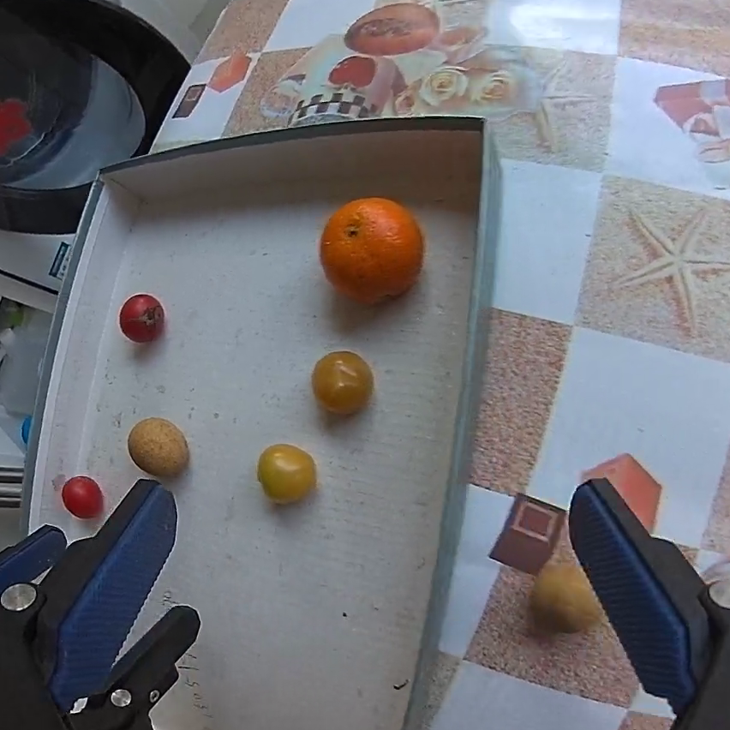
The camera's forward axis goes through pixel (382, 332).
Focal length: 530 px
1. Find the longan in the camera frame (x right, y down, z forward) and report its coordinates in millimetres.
(59, 78, 139)
